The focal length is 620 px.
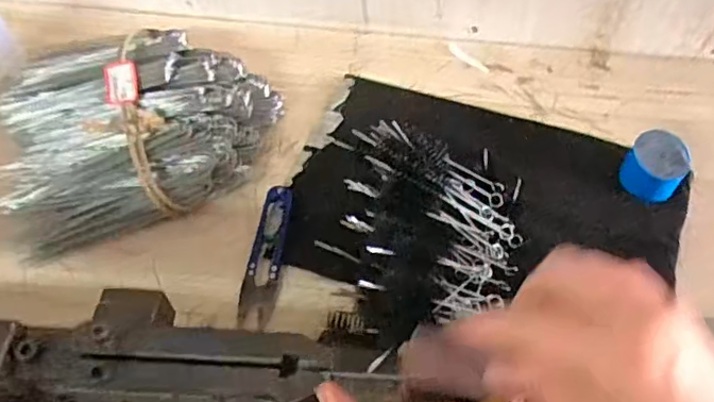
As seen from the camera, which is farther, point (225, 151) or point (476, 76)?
point (476, 76)

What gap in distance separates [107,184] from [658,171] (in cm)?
43.5

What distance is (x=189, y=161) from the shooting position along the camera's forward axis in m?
0.500

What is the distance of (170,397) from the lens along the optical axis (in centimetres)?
27.8

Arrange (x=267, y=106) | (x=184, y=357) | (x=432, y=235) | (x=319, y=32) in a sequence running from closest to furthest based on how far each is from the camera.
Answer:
(x=184, y=357), (x=432, y=235), (x=267, y=106), (x=319, y=32)

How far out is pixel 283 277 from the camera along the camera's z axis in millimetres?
478

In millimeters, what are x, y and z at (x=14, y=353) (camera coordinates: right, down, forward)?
(-152, 69, 293)

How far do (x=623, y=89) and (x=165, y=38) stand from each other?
1.365 feet

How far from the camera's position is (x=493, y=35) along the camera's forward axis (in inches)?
23.54

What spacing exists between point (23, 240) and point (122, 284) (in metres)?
0.085

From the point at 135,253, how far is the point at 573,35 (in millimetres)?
442

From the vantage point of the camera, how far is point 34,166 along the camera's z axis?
51.2cm

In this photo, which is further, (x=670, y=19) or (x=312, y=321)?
(x=670, y=19)

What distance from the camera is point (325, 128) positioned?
0.546m

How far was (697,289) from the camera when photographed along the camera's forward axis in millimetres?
462

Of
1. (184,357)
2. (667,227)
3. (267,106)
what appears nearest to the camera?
(184,357)

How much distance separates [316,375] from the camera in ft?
0.916

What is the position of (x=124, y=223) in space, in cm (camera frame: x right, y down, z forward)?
(-17.6, 1.9, 49.9)

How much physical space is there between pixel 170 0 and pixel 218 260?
10.69 inches

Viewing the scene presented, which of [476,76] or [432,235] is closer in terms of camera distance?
[432,235]

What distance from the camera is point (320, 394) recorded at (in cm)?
25.6

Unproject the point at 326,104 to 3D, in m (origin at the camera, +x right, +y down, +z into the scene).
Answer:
(-0.026, -0.085, 0.567)

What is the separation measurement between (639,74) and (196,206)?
428 millimetres
